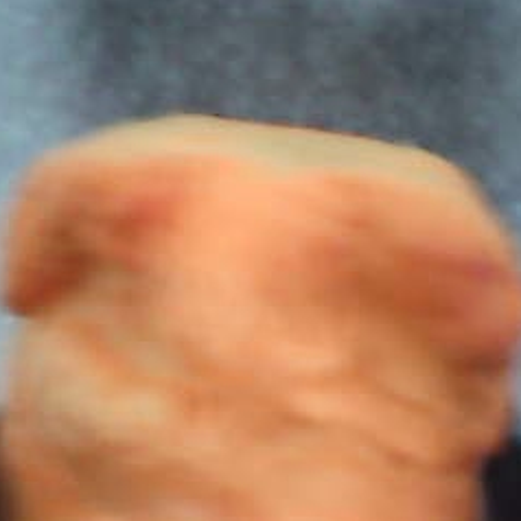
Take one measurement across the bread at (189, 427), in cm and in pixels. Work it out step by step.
Physical span: about 4.5 cm
Endpoints: (1, 413), (490, 451)
Apparent span = sqrt((490 - 1)^2 + (451 - 413)^2) = 490 px
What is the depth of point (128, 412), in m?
0.083
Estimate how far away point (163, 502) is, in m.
0.082
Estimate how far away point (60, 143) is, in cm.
13.3
